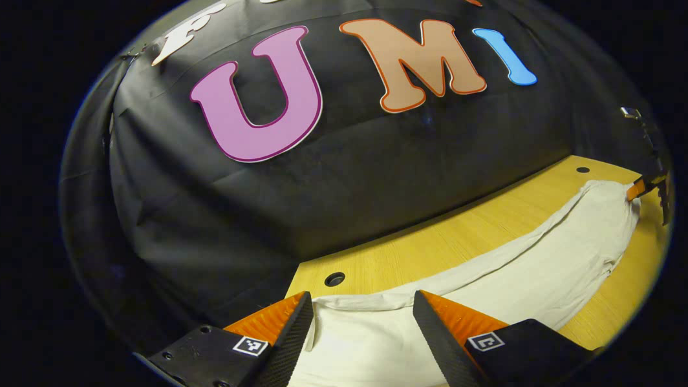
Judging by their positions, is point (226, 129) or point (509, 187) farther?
point (509, 187)

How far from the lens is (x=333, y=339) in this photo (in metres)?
0.248

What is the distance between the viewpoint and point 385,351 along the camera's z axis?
7.63 inches

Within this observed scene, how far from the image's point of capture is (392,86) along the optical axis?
384 mm

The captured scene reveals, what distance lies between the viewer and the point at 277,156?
428 millimetres

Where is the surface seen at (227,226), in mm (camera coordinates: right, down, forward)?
(-313, 94, 487)

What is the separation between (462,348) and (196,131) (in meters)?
0.576

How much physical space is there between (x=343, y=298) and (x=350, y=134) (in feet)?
1.201

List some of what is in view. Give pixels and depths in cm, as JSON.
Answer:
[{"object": "trousers", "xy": [531, 278], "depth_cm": 18.3}]

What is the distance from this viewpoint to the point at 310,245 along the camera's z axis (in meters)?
0.547

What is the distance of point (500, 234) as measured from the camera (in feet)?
1.129

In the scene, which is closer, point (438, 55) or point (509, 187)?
point (438, 55)

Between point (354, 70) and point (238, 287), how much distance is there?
740mm

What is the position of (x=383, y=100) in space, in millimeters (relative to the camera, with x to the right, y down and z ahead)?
(78, -226, 395)

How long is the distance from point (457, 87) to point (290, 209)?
0.530 m

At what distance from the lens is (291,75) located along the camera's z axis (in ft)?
1.170

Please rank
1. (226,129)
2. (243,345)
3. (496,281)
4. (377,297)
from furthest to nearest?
(226,129) > (377,297) > (496,281) > (243,345)

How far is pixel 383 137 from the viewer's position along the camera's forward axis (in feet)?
1.406
